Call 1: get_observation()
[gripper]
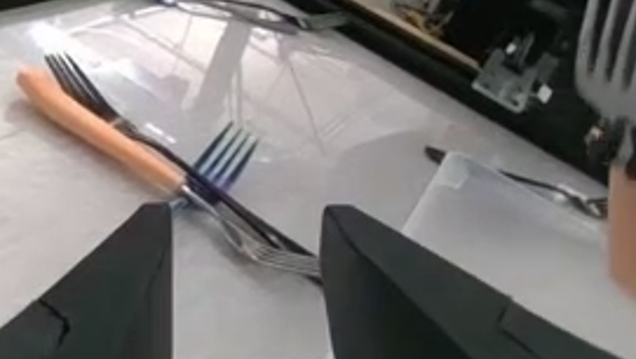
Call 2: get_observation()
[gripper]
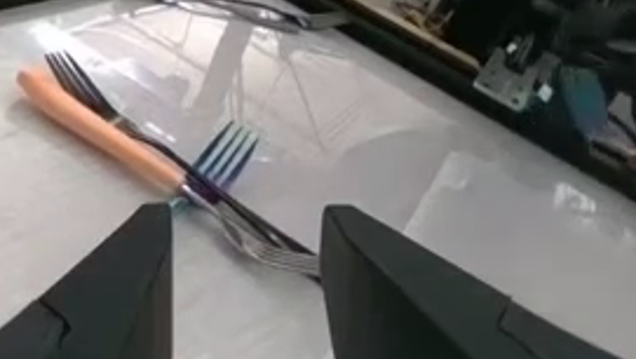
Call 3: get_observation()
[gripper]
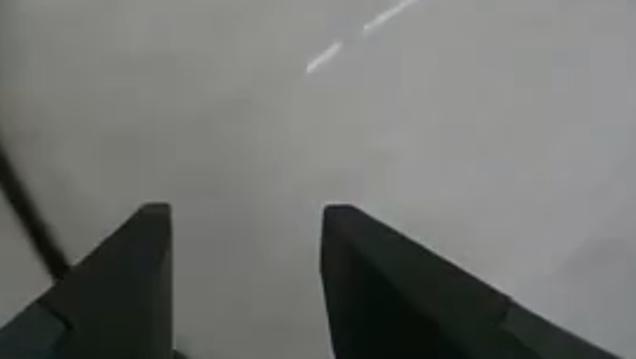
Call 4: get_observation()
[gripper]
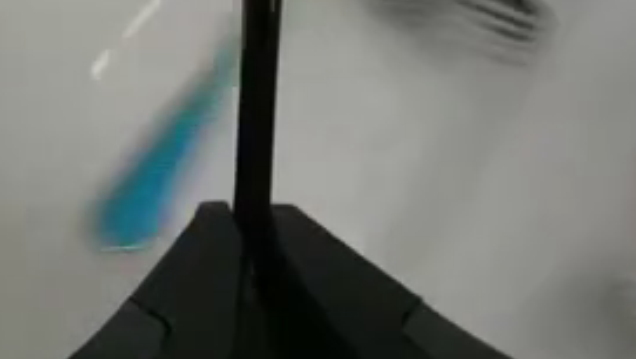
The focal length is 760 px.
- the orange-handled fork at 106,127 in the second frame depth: 0.397 meters
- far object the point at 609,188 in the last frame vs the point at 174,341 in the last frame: The point at 609,188 in the last frame
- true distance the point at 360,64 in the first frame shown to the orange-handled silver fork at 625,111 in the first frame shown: 0.418 meters
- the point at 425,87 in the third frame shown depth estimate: 0.181 meters
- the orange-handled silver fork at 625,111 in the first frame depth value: 0.313 meters
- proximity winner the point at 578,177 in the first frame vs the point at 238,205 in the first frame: The point at 238,205 in the first frame
